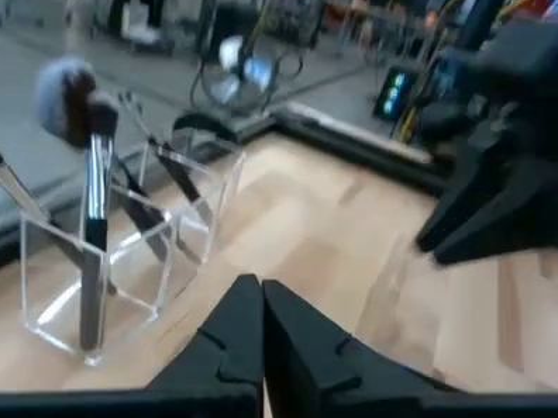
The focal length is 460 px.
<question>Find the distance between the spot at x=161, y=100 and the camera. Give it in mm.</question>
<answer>3019</answer>
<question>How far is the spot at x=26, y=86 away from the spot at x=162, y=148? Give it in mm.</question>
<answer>2848</answer>
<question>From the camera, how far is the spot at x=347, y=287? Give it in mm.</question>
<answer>380</answer>
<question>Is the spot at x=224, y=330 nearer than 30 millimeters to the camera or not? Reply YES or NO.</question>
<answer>NO</answer>
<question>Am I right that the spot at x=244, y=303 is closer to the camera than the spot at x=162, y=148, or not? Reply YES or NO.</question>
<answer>YES</answer>
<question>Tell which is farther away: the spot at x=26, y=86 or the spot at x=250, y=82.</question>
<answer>spot at x=250, y=82</answer>
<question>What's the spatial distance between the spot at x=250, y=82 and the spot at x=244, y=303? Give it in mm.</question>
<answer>3110</answer>
